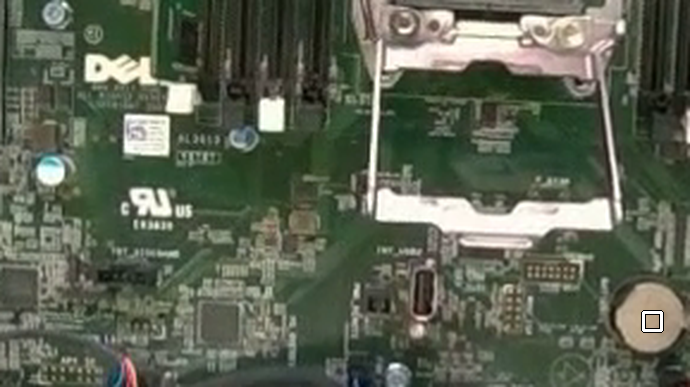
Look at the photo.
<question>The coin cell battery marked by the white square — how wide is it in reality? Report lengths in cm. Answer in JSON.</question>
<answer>{"value_cm": 2.2}</answer>
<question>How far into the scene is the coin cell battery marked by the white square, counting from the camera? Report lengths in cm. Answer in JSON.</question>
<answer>{"value_cm": 26.7}</answer>
